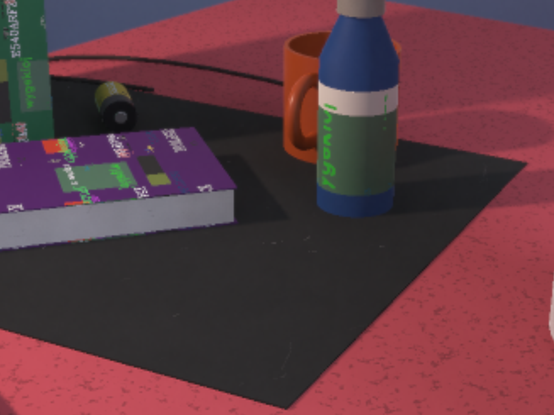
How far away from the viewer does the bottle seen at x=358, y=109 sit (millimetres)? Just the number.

733

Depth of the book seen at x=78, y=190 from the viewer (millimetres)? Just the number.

736

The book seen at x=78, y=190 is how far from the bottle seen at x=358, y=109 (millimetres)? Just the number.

178

